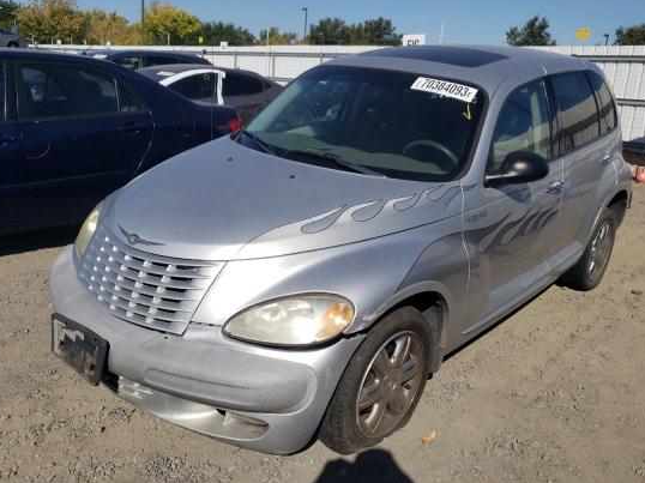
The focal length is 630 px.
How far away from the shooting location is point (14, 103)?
4747 mm

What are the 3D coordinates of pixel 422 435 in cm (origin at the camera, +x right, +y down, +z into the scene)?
(49, 95, 308)

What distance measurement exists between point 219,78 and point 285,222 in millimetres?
7525

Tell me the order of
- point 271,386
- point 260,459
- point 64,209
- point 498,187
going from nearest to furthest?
1. point 271,386
2. point 260,459
3. point 498,187
4. point 64,209

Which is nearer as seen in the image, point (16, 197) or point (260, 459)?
point (260, 459)

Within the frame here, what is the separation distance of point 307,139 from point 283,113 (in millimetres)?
505

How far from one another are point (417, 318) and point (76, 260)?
5.53ft

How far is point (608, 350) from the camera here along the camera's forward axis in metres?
4.14

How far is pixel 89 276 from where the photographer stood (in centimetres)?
290

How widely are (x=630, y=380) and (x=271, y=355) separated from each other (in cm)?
247

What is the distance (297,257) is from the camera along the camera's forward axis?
2571mm

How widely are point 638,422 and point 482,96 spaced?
1.93m

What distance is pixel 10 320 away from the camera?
3.97 metres

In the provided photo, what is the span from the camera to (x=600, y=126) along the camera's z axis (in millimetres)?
4662

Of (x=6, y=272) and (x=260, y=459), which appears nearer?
(x=260, y=459)

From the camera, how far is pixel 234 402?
2.40m

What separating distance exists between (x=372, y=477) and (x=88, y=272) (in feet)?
5.20

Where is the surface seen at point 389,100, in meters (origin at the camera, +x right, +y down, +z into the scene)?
(0.39, -0.82, 3.66)

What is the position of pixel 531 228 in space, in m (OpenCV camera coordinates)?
(1.23, -0.08, 3.70)

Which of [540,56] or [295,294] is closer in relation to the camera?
[295,294]

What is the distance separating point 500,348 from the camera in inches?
160

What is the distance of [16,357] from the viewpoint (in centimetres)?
353

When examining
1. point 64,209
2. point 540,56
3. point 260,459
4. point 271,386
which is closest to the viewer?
point 271,386
